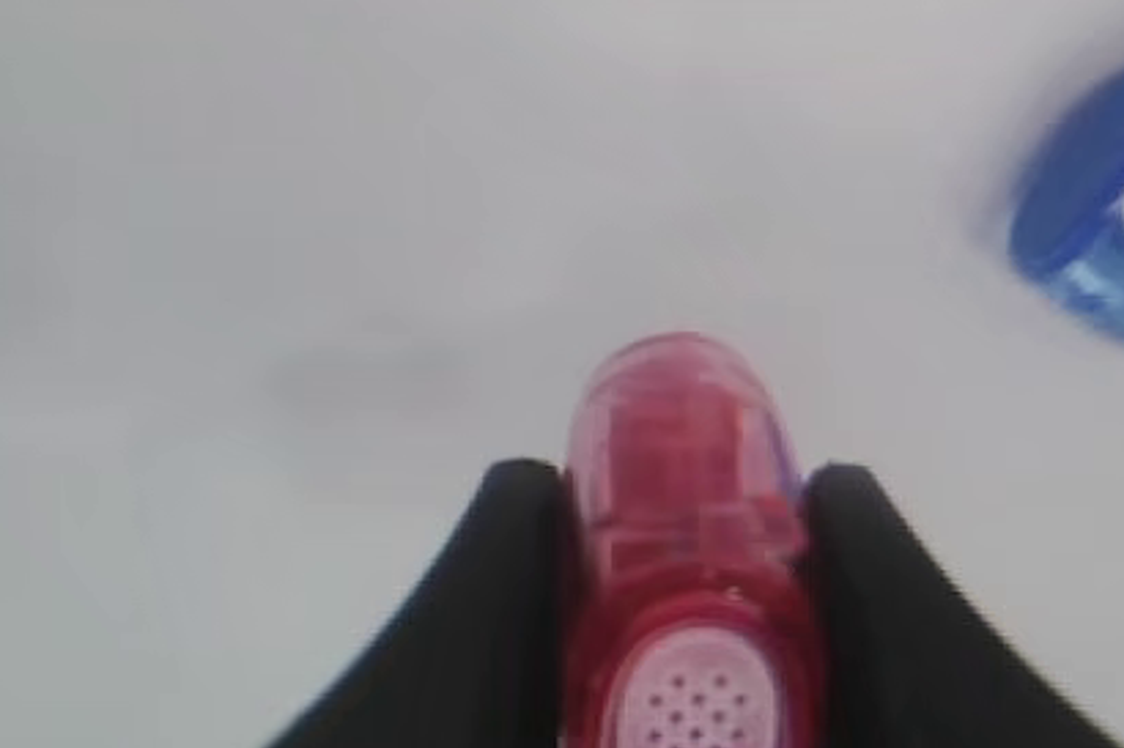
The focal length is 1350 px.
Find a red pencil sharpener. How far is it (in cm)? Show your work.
Position in the image: (694, 664)
Endpoints: (577, 597), (807, 597)
Apparent size = 807 - 577 = 230 px
True size ≈ 1.6 cm
Distance from the camera = focal length × true size / apparent size = 1350 × 1.6 / 230 = 9.4 cm
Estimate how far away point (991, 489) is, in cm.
21.1
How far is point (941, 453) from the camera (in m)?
0.207
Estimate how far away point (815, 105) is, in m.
0.182
